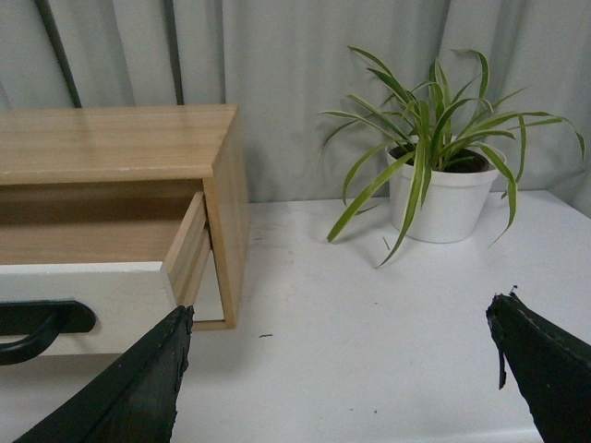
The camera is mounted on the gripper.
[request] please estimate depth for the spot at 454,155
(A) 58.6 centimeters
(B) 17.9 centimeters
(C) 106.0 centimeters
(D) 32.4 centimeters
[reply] (A)
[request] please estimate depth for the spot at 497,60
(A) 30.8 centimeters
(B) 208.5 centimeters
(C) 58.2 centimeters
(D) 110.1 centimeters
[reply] (C)
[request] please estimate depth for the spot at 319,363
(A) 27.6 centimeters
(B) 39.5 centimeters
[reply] (B)
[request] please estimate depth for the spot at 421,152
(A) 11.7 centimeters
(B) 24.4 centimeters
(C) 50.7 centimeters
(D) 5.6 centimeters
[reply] (C)
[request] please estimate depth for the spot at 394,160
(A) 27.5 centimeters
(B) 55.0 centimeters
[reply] (B)
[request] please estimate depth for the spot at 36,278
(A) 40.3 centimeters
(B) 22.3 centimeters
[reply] (B)
